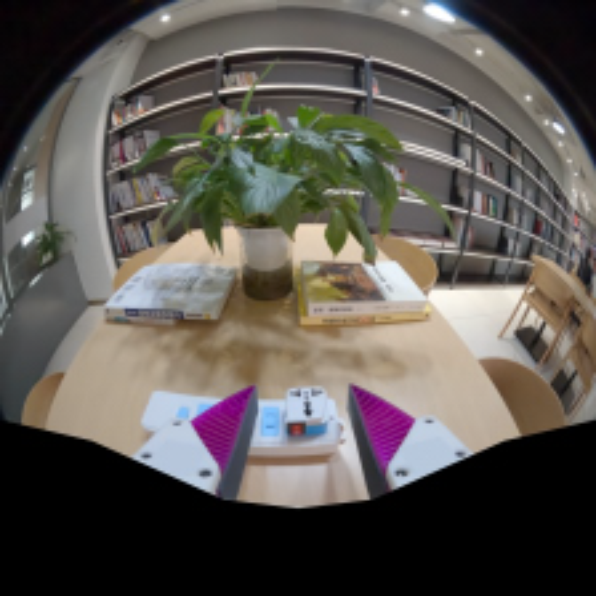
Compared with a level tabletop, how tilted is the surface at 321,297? 3 degrees.
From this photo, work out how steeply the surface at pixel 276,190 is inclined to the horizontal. 28 degrees.
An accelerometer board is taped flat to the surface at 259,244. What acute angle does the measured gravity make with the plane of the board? 5 degrees.
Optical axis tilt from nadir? 58 degrees.
